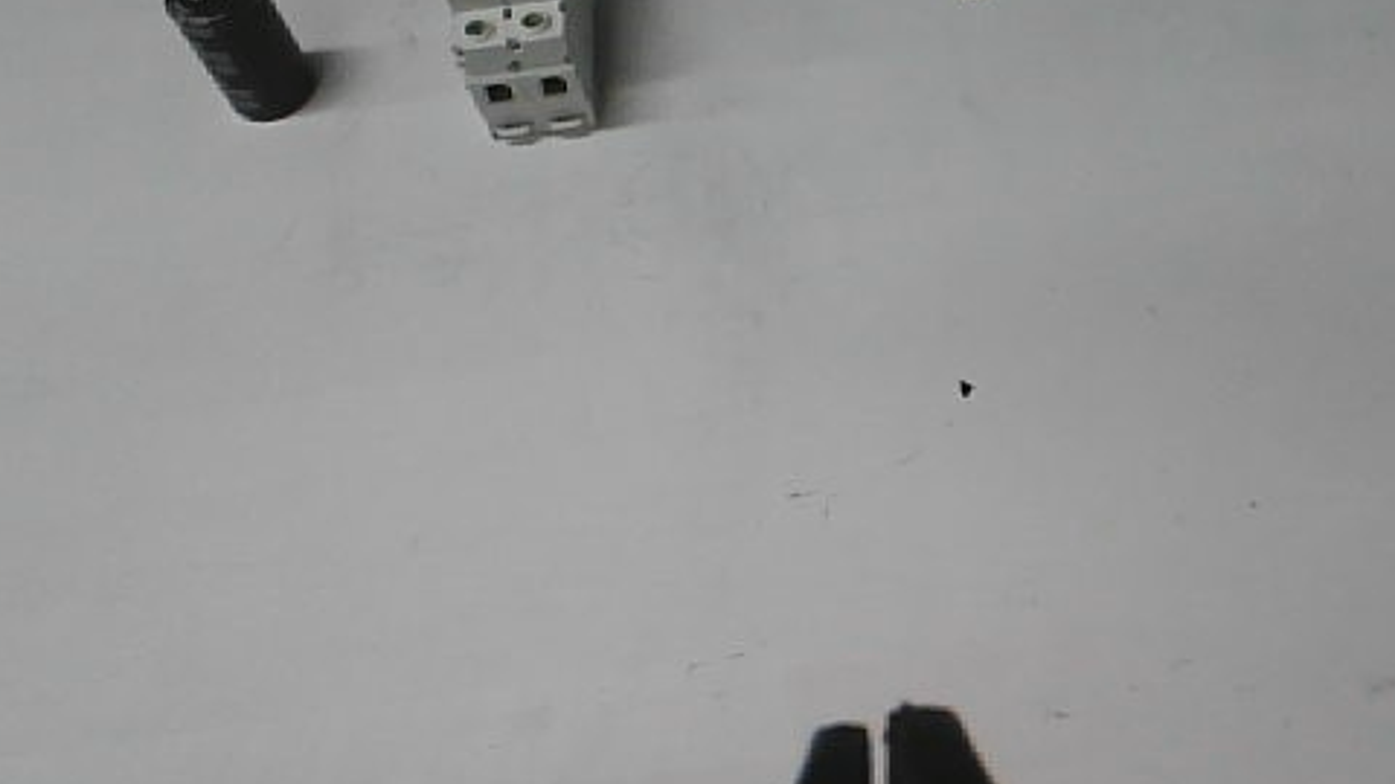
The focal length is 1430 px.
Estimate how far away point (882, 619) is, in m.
0.38
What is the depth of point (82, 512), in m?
0.41
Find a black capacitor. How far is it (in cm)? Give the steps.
Pixel: (222, 7)
Opposite edges: (201, 63), (281, 15)
Size in pixels = √((281 - 201)² + (63 - 15)²) = 93 px
Actual size ≈ 2.9 cm
Depth = focal length · actual size / size in pixels = 1430 · 2.9 / 93 = 44.6 cm
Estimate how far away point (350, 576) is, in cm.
39.8
